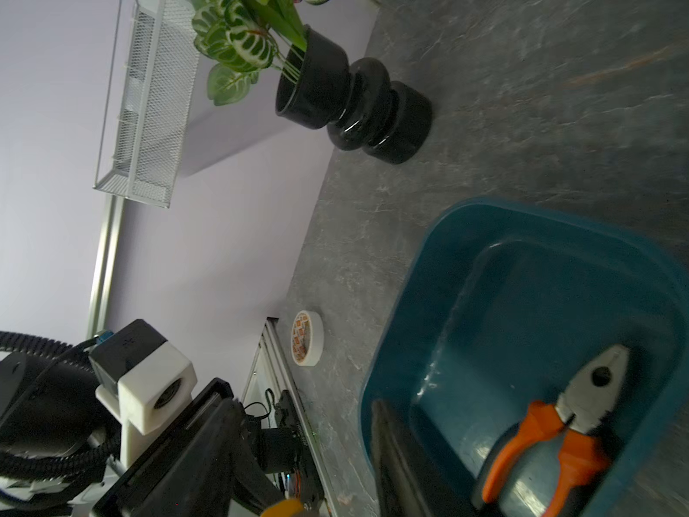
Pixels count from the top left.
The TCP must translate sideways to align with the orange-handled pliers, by 180 mm right.
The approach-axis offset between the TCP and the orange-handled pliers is 64 mm.
